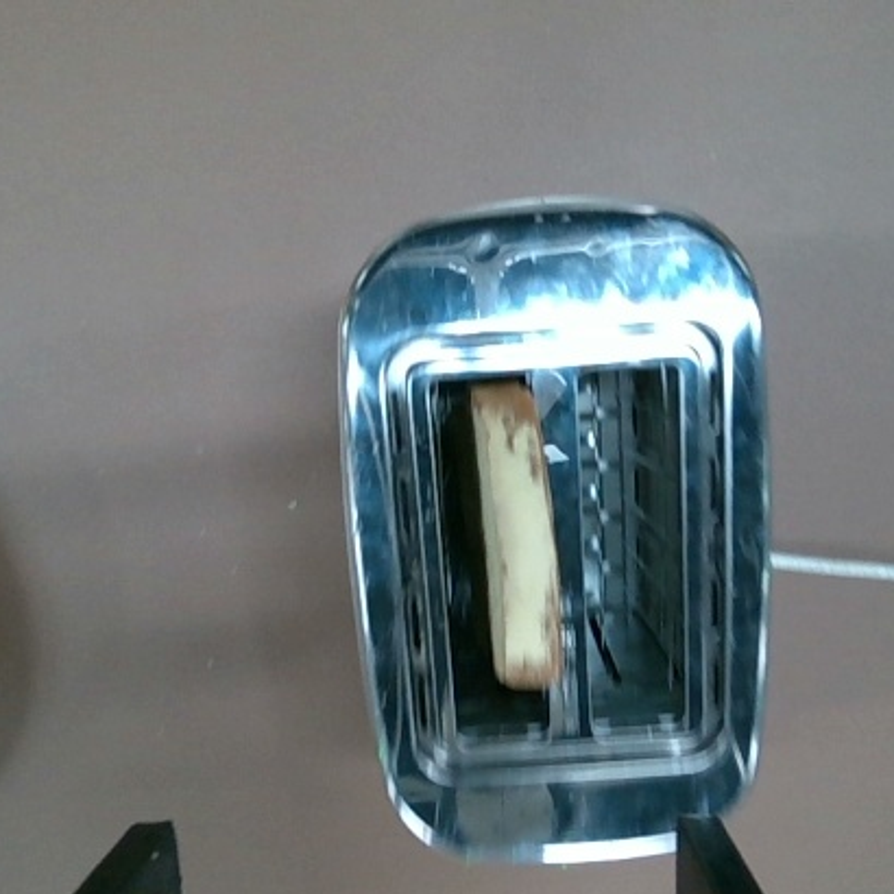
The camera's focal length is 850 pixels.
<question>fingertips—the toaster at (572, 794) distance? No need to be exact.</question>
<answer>approx. 17 centimeters</answer>
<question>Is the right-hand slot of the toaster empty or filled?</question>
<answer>It looks empty.</answer>
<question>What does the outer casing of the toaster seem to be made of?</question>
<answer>It seems to be made of shiny, polished metal.</answer>
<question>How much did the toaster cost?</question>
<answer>Can't tell from the photo.</answer>
